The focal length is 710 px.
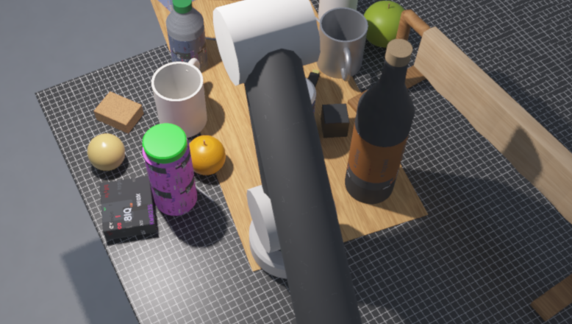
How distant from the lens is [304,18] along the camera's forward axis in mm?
774

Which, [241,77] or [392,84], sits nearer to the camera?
[241,77]

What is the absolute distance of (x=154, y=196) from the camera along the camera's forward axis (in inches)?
40.55

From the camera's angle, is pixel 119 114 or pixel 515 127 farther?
pixel 119 114

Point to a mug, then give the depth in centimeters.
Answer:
(342, 51), 116.0 centimeters

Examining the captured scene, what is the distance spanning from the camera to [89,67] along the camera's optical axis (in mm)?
2261

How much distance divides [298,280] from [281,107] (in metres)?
0.183

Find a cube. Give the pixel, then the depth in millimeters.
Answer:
(334, 120), 1115 millimeters

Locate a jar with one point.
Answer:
(170,168)

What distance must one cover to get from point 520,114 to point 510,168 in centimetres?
19.6

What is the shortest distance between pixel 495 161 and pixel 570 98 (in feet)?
0.651

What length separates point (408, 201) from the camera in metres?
1.081

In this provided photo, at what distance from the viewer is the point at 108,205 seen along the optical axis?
103.5 centimetres

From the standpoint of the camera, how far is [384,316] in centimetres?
97.8

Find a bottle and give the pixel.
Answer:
(187, 32)

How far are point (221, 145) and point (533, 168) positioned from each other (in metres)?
0.448

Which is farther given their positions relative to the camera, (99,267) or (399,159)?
(99,267)

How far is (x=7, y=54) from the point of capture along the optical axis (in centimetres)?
228.3

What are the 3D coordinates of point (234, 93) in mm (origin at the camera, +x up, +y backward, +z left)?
(116, -1192, 87)

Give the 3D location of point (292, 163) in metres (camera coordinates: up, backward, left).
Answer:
(-0.001, -0.748, -0.007)

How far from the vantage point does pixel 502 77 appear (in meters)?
1.227
